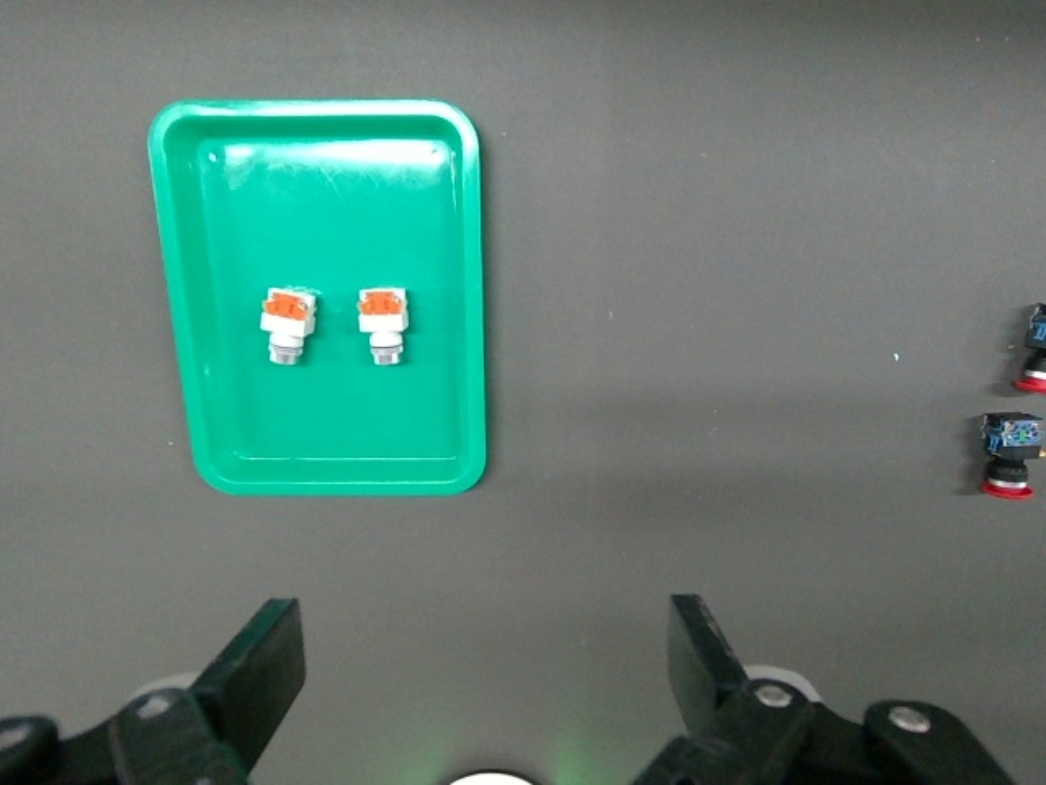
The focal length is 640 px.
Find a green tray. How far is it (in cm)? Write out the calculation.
Position in the image: (332, 200)
Opposite edges: (313, 102), (321, 493)
Apparent size = √((321 - 313)² + (493 - 102)²) = 391 px
Actual size ≈ 33.1 cm
Depth = focal length × actual size / apparent size = 640 × 33.1 / 391 = 54.2 cm
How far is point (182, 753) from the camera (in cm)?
9.0
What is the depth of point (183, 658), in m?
0.656
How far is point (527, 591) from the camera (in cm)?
63.4
